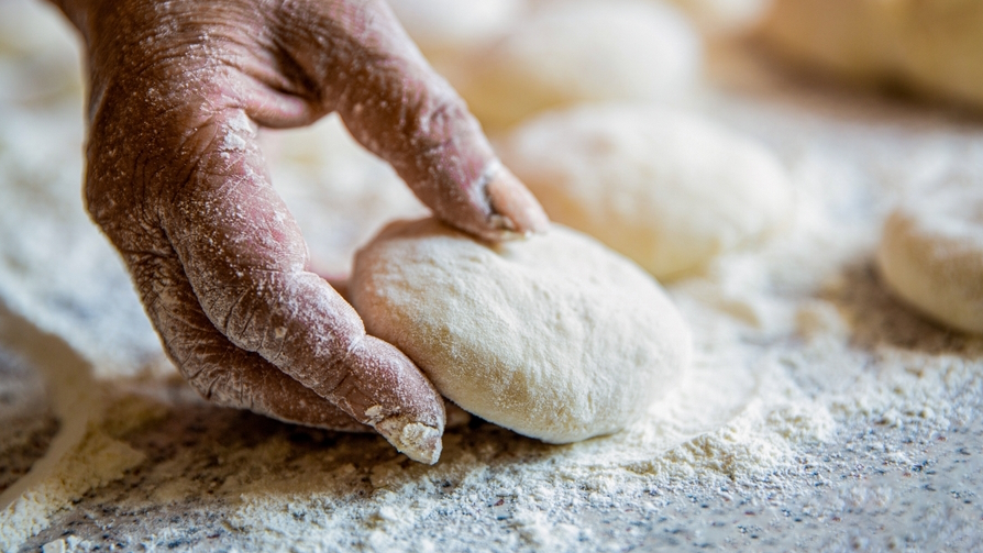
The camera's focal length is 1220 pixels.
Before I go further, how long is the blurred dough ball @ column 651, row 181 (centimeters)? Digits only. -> 8.8
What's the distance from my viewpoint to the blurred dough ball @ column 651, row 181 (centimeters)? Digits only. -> 35.6
